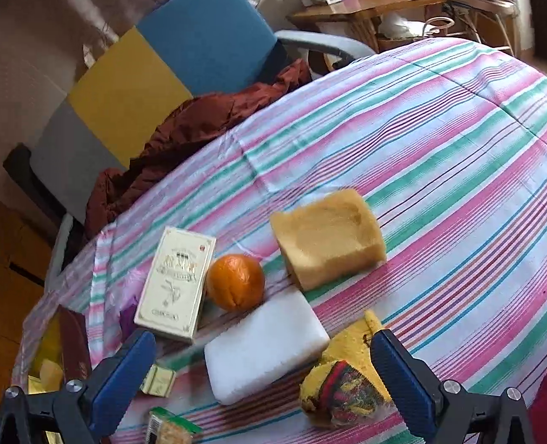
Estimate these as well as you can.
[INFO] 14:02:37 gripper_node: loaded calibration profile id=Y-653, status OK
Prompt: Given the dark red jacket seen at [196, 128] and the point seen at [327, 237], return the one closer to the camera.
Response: The point seen at [327, 237]

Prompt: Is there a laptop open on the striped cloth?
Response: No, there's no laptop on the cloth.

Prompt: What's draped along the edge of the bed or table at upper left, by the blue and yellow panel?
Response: A dark red cloth or garment.

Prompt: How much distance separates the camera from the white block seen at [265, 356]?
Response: 16.1cm

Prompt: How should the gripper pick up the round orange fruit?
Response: Gently, with light grip force.

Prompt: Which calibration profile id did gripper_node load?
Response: It loaded calibration profile Y-653.

